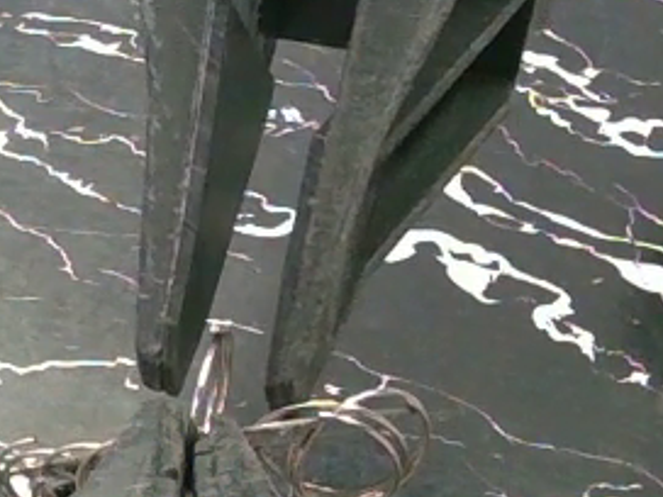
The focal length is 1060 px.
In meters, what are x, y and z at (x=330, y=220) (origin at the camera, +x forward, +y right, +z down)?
(0.142, -0.001, -0.004)

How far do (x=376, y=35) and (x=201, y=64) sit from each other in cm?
2.3

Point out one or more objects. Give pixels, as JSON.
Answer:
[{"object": "keyring", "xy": [205, 373]}]

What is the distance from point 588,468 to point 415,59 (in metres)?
0.20

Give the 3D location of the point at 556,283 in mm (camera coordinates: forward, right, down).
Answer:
(356, 73, 12)

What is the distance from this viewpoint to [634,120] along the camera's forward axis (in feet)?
1.40

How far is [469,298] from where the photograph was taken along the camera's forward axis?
1.126 feet

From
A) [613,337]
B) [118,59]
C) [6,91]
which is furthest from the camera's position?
[118,59]

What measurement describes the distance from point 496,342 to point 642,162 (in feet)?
0.38

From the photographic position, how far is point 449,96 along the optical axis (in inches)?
7.25

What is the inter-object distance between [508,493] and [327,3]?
0.535ft

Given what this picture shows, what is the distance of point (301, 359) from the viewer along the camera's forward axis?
5.66 inches

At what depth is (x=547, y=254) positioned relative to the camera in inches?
14.37

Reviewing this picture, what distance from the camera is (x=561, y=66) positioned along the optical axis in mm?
443

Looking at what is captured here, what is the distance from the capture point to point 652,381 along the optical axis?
0.33 metres

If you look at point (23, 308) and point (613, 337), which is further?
point (613, 337)

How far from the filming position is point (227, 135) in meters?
0.15

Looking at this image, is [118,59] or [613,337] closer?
[613,337]
